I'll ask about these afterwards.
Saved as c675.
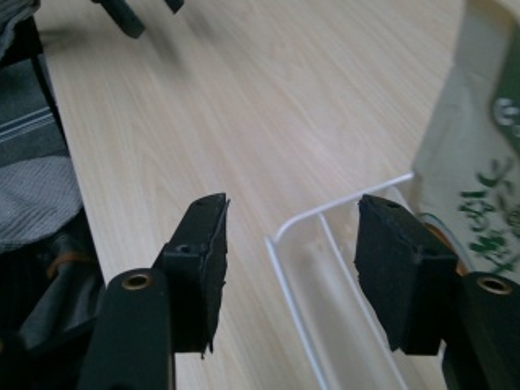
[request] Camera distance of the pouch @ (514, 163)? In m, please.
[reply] 0.153 metres
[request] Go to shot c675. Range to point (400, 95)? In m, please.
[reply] 0.349 metres
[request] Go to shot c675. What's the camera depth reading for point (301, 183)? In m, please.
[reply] 0.314 metres
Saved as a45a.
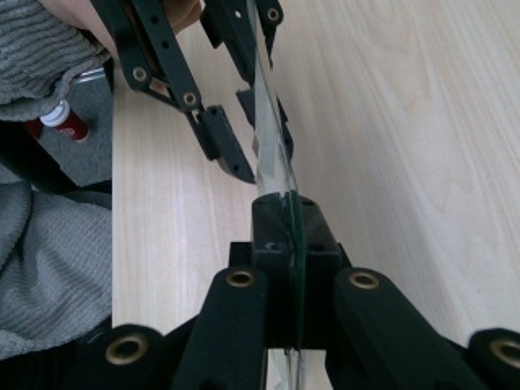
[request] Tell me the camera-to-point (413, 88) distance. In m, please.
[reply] 0.271 metres
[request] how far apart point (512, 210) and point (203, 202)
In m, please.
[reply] 0.207 metres
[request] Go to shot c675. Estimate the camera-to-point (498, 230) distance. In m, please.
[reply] 0.171 metres
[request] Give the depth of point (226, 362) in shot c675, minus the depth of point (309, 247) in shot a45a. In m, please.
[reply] 0.168 metres
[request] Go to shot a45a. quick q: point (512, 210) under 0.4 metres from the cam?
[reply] yes
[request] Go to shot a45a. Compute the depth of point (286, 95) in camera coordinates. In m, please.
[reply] 0.289 metres
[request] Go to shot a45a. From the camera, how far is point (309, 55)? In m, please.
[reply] 0.298 metres
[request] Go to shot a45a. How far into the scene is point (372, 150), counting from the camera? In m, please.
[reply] 0.259 metres
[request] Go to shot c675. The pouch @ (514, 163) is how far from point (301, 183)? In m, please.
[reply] 0.177 metres
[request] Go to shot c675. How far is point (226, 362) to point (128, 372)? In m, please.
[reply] 0.224 metres
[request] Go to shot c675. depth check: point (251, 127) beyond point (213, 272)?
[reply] yes
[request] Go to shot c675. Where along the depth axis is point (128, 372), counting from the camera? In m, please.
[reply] 0.048 metres
